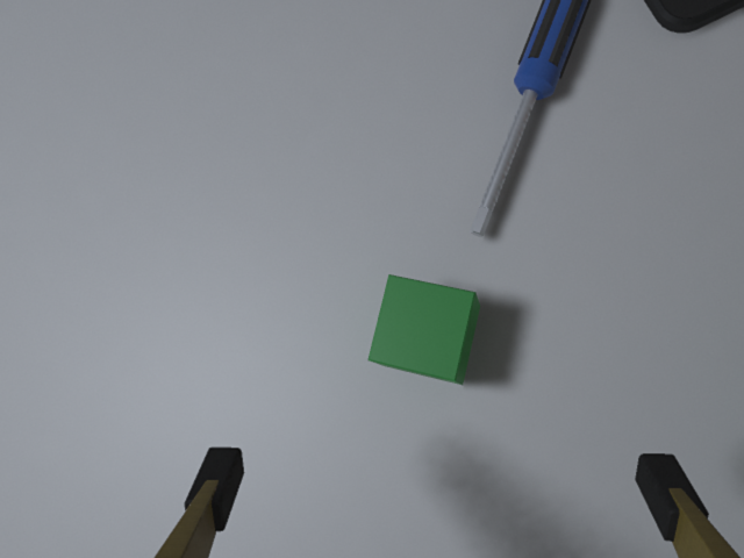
Prompt: How far left or right should I steer the arm to line up with the screwdriver at pixel x=534, y=84?
Response: 3.8 cm right to line up with the screwdriver at pixel x=534, y=84.

Prompt: For the gripper to line up with the cube at pixel x=426, y=329, what vertical move in the end effector's frame is needed?
Response: 0.7 cm up in the wrist view.

Prompt: Advance the TCP 10 cm along its approach direction: would it remain short of the cube at pixel x=426, y=329? Return a boolean.
Response: False

Prompt: Pixel x=79, y=399 sits on which side of the fingers, left or right?
Response: The answer is left.

Prompt: I'm aiming for pixel x=13, y=58: left or right from here?
Response: Going by the photo, left.

Prompt: How far across, left or right, is pixel x=269, y=245 from the jaws?
Response: It comes to 6.4 cm left.

Prompt: Is the gripper going to be short of the screwdriver at pixel x=534, y=84 even after moving 7 cm in the direction it points? Return a boolean.
Response: True

